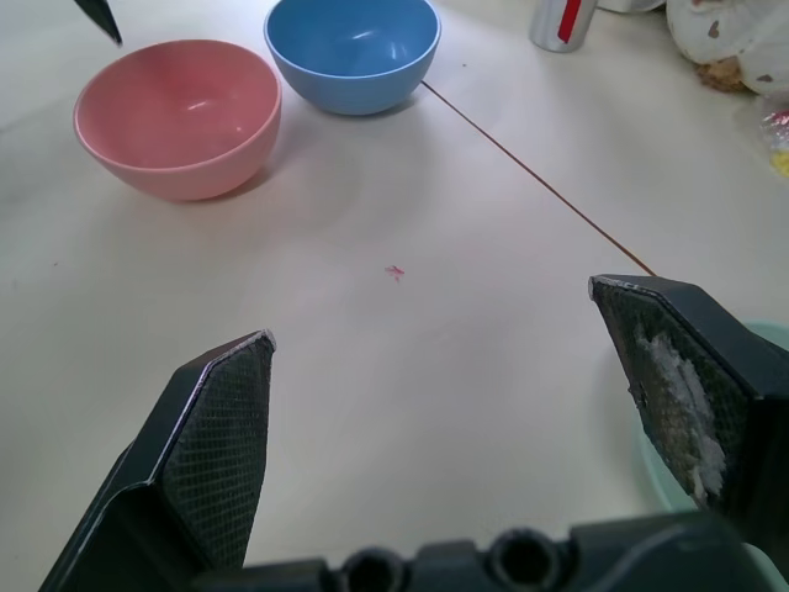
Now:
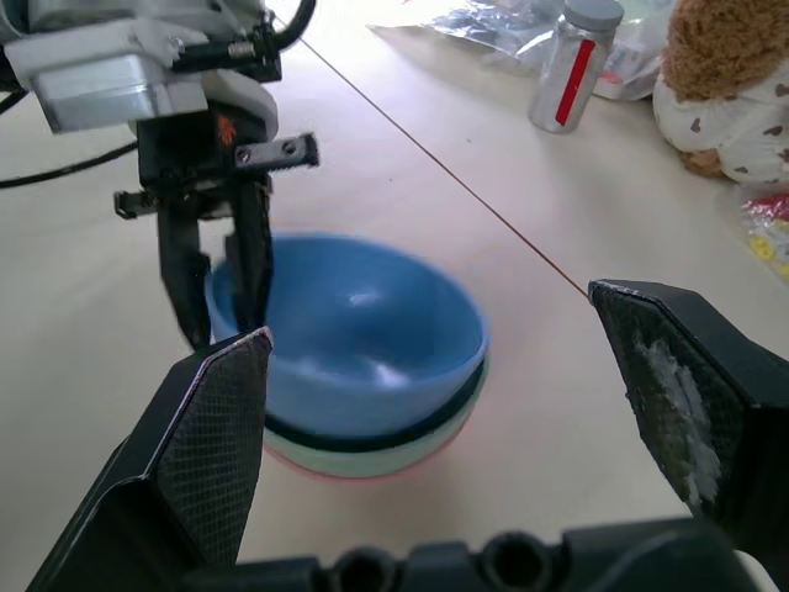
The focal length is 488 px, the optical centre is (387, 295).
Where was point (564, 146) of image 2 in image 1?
[567, 66]
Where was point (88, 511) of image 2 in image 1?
on the gripper
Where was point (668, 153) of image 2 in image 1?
[683, 68]
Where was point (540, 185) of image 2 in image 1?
[542, 109]
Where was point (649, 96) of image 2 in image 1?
[662, 6]
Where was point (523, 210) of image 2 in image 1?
[523, 135]
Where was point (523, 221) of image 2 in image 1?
[523, 147]
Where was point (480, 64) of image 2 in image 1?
out of view
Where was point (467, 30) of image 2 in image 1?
out of view
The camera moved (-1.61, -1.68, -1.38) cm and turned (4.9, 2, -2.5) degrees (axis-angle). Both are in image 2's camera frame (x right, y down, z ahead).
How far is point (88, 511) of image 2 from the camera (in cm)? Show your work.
Match in image 1: it moves with the camera, so can't triangulate
Depth ≈ 5.6 cm
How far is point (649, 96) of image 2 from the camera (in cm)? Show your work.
Match in image 1: (662, 6)
Lens distortion: small
Corrected for the turn = (662, 6) rotated by (-4.9, -2, 2.5) degrees = (639, 75)
Disparity in y = 75 - 96 = -21 px
Pixels from centre = 75 - 295 = -220 px
Depth = (focal length · move down - pixels from centre · move ahead) / disparity = (488 · (-1.68) - (-220) · (-1.38)) / (-21) = (-819.84 - 303.6) / (-21) = -1123.44 / (-21) = 53.5 cm
